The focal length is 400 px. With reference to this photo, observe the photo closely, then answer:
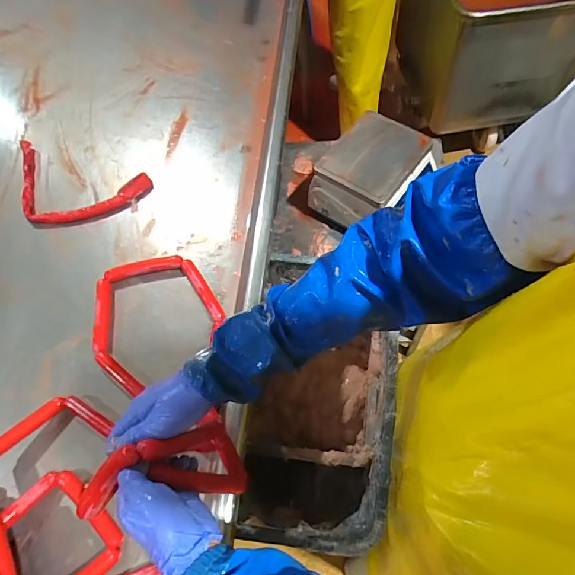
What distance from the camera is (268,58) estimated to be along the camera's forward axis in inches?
41.29

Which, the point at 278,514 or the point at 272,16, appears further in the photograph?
the point at 272,16

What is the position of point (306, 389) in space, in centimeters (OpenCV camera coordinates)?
(4.5, 23.3, 90.0)

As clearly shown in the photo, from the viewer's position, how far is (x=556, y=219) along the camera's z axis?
254mm

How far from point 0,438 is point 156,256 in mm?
381

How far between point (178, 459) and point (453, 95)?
63.34 inches

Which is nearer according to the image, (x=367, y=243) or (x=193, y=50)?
(x=367, y=243)

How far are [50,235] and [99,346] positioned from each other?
0.309 metres

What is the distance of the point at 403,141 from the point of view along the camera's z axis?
2.866 ft

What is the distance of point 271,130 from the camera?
35.99 inches

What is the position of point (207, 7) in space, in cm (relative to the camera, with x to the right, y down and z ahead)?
(-22.7, -81.1, 125.3)

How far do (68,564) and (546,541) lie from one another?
24.70 inches

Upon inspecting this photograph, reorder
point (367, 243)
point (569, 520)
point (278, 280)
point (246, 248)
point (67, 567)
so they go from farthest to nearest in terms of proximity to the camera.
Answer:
point (278, 280) → point (246, 248) → point (67, 567) → point (367, 243) → point (569, 520)

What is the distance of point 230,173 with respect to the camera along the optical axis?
88.8 cm

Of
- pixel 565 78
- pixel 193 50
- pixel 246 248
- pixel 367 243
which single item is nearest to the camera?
pixel 367 243

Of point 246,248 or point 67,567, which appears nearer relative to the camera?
point 67,567

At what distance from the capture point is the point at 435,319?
0.412 meters

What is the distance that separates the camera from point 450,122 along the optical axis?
65.14 inches

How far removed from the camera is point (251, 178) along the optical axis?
0.867 meters

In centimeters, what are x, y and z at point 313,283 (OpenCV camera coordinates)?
(2.9, -0.4, 42.5)

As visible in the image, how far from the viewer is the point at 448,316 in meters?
0.419

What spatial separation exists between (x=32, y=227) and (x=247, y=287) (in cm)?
47.1

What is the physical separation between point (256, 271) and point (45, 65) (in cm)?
85.4
